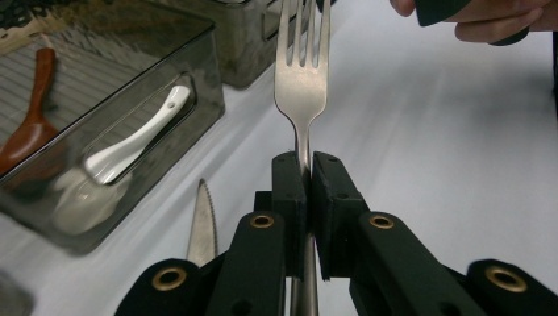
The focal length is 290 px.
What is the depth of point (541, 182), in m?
0.21
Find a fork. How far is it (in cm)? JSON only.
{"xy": [300, 86], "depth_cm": 12.4}
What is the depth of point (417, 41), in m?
0.32
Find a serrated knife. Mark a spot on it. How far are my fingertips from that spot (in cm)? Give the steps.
Where the fingertips would meet: pixel (303, 176), depth ≈ 11.4 cm
Serrated knife: pixel (200, 224), depth ≈ 18.2 cm
Forward = object depth - fingertip depth = 18.2 - 11.4 = 6.8 cm
Right of the fingertips ≈ -5.9 cm
Down from the fingertips ≈ 3.5 cm
Straight-line distance = sqrt(forward^2 + right^2 + down^2) = sqrt(6.8^2 + (-5.9)^2 + 3.5^2) = 9.7 cm
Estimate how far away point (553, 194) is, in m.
0.20
